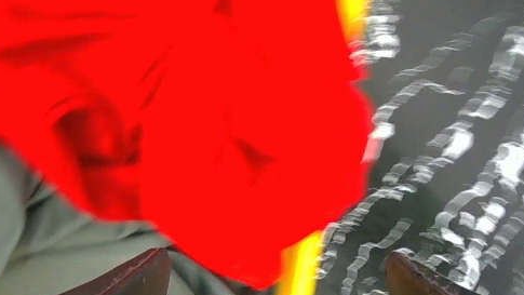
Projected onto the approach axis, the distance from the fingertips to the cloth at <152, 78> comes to 4.1 inches.
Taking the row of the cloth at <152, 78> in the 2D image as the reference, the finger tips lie below it.
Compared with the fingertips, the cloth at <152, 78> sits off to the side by 2.5 inches to the left.
